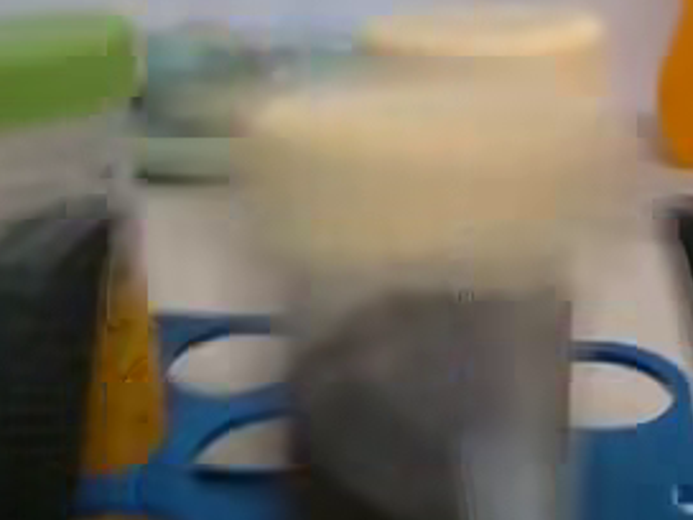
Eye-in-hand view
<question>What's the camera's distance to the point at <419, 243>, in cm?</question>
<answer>8.4 cm</answer>
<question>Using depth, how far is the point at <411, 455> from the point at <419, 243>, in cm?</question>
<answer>1.8 cm</answer>
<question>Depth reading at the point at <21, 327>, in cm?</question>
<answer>7.7 cm</answer>
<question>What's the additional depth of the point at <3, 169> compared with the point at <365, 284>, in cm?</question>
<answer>6.2 cm</answer>
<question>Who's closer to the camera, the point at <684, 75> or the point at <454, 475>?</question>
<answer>the point at <454, 475></answer>
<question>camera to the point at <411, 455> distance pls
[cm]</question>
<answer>8.5 cm</answer>
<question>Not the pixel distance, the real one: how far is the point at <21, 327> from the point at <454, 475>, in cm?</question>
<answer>3.8 cm</answer>
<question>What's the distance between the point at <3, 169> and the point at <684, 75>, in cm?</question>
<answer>37.8 cm</answer>
